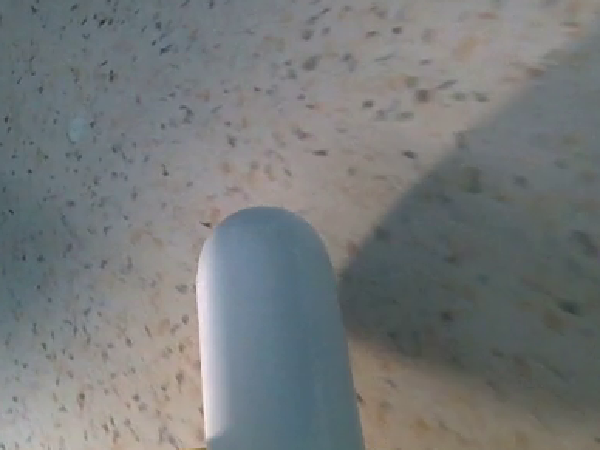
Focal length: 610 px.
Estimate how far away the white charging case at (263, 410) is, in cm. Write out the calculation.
Physical size ~ 2.1 cm
Edge pixels: (204, 421), (356, 394)
Size in pixels = sqrt((356 - 204)**2 + (421 - 394)**2) = 154 px
Distance = focal length * physical size / size in pixels = 610 * 2.1 / 154 = 8.3 cm
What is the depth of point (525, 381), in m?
0.102
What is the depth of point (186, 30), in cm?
15.7
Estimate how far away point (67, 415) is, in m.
0.170
